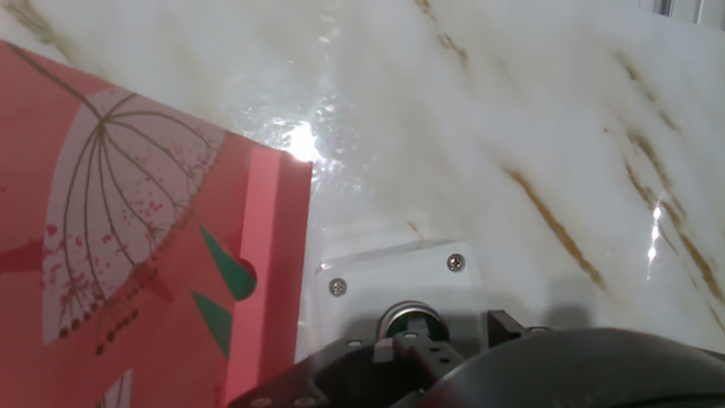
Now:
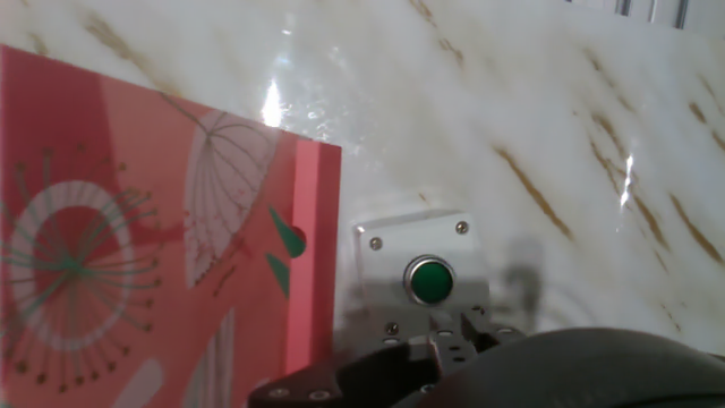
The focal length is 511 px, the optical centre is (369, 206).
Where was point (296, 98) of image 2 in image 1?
[258, 99]
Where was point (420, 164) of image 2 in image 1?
[411, 187]
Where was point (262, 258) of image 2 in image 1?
[188, 300]
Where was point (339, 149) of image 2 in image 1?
[309, 165]
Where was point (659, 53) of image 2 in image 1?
[708, 61]
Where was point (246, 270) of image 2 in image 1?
[159, 316]
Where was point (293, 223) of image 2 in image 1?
[241, 255]
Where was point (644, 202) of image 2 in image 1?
[693, 243]
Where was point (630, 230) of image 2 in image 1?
[676, 279]
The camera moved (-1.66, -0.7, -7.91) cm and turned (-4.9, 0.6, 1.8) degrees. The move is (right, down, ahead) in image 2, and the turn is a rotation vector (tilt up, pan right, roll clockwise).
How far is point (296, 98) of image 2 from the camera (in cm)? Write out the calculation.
In image 1: (258, 99)
Lens distortion: small
Without the rotation = (258, 99) rotated by (4.9, -0.6, -1.8) degrees = (246, 56)
Parallax in x = 246 − 296 = -50 px
Pixels from centre = 246 − 369 = -123 px
Depth = (focal length × move right − pixels from centre × move ahead) / parallax = (511 × (-1.66) − (-123) × (-7.91)) / (-50) = (-848.26 − 972.93) / (-50) = -1821.19 / (-50) = 36.4 cm
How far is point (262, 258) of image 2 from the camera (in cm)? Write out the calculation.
In image 1: (188, 300)
Lens distortion: small
Without the rotation = (188, 300) rotated by (4.9, -0.6, -1.8) degrees = (187, 261)
Parallax in x = 187 − 262 = -75 px
Pixels from centre = 187 − 369 = -182 px
Depth = (focal length × move right − pixels from centre × move ahead) / parallax = (511 × (-1.66) − (-182) × (-7.91)) / (-75) = (-848.26 − 1439.62) / (-75) = -2287.88 / (-75) = 30.5 cm
